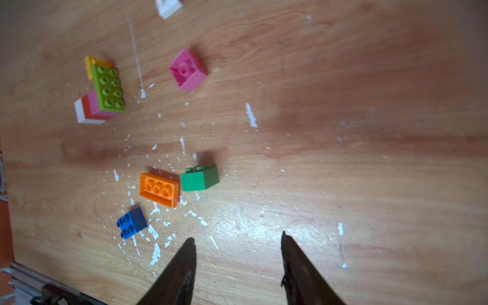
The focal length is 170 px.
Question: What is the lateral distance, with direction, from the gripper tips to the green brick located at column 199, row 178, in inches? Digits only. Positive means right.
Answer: -1.7

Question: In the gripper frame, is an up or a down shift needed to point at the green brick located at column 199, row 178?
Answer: down

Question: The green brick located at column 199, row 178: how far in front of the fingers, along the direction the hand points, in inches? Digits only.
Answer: 3.6

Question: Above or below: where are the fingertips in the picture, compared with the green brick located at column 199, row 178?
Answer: below

